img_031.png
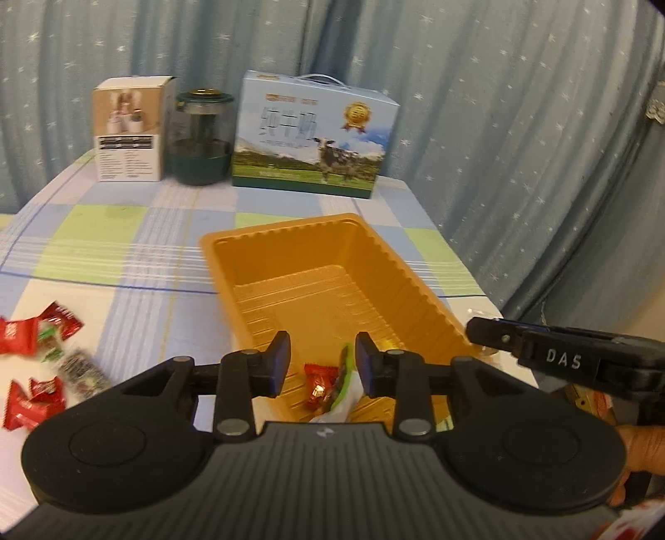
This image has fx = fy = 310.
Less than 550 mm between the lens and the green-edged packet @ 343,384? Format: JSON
{"result": true}
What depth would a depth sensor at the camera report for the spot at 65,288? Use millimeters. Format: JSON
{"result_mm": 284}
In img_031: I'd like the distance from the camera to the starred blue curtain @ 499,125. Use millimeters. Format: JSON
{"result_mm": 769}
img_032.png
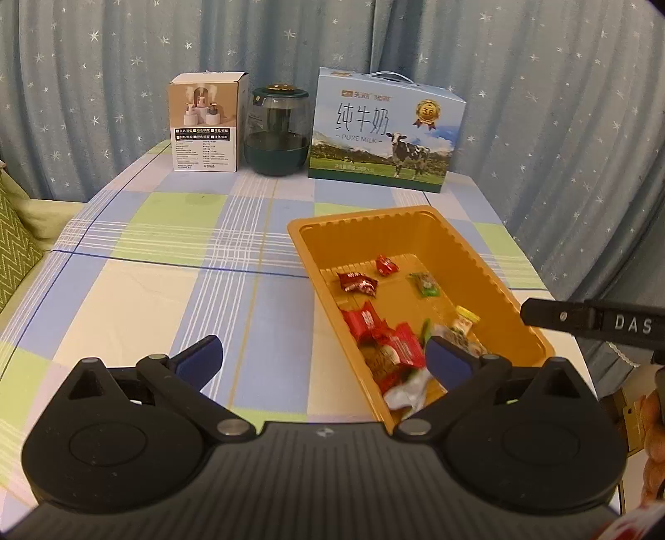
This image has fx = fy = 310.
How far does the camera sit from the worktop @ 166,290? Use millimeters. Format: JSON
{"result_mm": 340}
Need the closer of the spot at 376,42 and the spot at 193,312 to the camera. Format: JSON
{"result": "spot at 193,312"}
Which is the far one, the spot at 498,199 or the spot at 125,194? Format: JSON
{"result": "spot at 498,199"}
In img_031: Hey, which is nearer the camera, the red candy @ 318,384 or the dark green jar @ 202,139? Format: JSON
{"result": "red candy"}
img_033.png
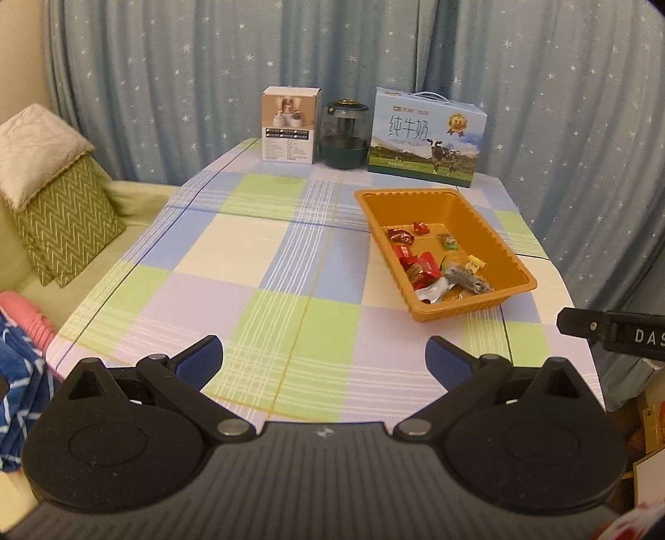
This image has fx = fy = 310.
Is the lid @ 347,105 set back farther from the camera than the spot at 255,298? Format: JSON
{"result": true}
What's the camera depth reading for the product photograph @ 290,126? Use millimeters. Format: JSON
{"result_mm": 706}
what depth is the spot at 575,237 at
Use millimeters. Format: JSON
{"result_mm": 961}
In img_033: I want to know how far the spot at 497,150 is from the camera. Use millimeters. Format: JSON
{"result_mm": 810}
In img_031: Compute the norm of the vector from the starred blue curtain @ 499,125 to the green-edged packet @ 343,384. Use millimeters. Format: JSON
{"result_mm": 896}
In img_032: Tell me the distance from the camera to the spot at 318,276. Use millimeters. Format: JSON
{"result_mm": 296}
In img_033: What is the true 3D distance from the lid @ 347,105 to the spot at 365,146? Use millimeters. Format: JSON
{"result_mm": 112}
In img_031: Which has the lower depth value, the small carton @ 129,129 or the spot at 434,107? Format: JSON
{"result": "small carton @ 129,129"}
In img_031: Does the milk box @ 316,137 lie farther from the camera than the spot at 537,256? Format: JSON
{"result": false}
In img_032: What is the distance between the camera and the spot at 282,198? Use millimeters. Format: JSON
{"result_mm": 513}
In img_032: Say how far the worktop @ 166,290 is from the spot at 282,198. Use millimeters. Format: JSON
{"result_mm": 254}
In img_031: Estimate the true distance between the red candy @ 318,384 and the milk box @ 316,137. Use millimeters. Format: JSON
{"result_mm": 412}
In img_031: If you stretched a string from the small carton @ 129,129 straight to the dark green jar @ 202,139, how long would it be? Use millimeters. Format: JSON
{"result_mm": 140}
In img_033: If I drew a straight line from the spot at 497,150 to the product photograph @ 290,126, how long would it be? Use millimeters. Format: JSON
{"result_mm": 629}
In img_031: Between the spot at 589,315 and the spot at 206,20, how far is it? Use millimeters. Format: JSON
{"result_mm": 1526}
